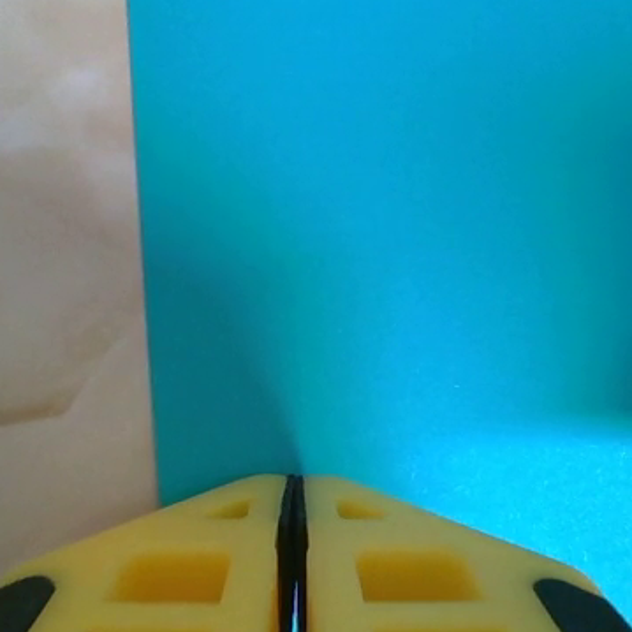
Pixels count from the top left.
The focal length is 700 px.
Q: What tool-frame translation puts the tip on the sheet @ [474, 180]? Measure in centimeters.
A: Right 2.4cm, then up 4.0cm, then forward 1.8cm.
